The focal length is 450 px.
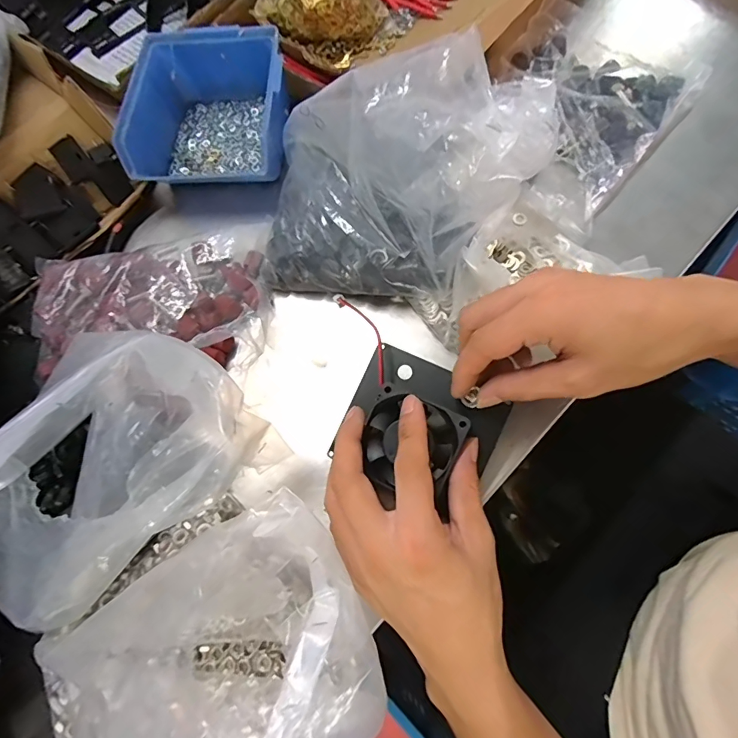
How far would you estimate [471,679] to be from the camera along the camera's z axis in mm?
241

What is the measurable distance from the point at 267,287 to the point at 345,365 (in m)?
0.089

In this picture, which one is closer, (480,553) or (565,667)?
(480,553)

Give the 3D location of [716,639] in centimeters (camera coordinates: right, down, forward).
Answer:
(24.8, 19.3, 32.1)

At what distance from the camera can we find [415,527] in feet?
0.786

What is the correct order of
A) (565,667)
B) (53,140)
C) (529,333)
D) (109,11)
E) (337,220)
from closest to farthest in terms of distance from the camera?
(529,333) → (337,220) → (53,140) → (565,667) → (109,11)

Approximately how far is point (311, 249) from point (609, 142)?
252mm

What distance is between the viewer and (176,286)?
338 millimetres

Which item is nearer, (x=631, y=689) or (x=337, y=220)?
(x=337, y=220)

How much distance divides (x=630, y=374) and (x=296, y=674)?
0.225 metres

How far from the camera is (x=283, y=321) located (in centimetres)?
36.9

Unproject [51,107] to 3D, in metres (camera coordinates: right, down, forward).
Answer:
(-0.273, -0.224, 0.386)

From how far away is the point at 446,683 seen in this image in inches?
9.77

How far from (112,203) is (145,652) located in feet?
1.178

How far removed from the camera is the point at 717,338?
0.221 meters

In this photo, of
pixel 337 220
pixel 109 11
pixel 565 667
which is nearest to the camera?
pixel 337 220

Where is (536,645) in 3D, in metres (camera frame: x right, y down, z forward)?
(0.161, 0.266, 0.433)

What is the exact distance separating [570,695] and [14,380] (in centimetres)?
54.6

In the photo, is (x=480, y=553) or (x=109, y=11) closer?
(x=480, y=553)

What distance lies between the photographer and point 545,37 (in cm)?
40.7

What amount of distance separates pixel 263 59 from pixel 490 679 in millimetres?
491

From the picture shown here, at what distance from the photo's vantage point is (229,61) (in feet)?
1.321

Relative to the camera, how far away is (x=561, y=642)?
43.1 centimetres
